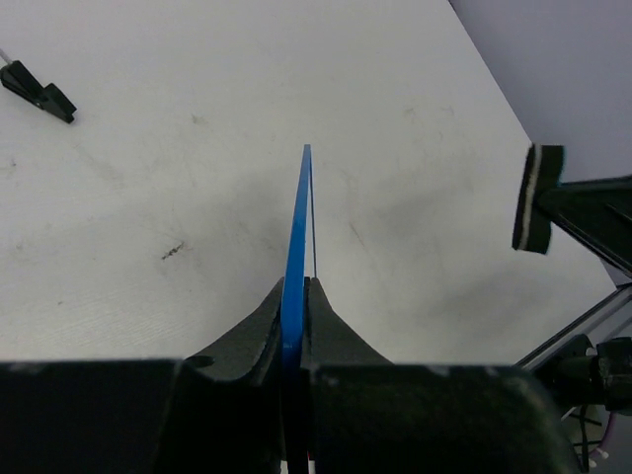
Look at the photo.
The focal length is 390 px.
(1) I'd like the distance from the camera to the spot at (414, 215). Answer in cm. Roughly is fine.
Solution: Roughly 55 cm.
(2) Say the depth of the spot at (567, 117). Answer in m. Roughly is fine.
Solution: Roughly 0.73 m.
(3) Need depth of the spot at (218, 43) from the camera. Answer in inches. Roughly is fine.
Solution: Roughly 20 in.
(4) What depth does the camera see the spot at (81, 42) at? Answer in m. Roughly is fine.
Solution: Roughly 0.44 m.
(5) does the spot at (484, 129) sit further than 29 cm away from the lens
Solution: Yes.
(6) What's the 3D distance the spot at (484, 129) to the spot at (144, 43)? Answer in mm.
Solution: Roughly 558 mm.
